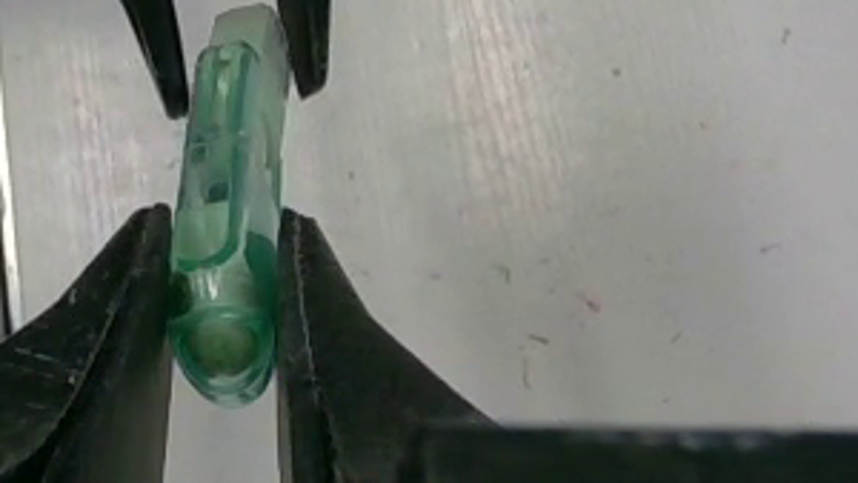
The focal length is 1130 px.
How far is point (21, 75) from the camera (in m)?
0.535
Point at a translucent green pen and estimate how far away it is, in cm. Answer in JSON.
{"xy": [227, 221], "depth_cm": 14.7}
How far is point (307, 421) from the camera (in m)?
0.083
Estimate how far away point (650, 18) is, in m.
0.506
